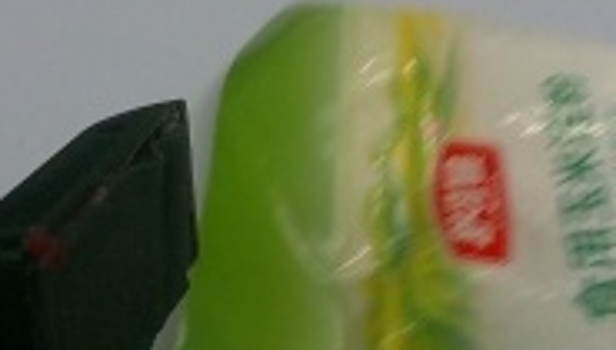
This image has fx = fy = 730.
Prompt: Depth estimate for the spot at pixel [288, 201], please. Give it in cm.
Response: 16.4 cm

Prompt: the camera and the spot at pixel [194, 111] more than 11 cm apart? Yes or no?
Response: yes

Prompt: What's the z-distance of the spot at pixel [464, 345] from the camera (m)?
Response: 0.139 m

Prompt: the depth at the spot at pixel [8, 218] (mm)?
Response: 72 mm

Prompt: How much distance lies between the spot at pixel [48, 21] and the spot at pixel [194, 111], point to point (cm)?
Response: 6.0 cm

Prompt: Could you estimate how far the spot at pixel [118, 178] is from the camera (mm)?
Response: 78 mm

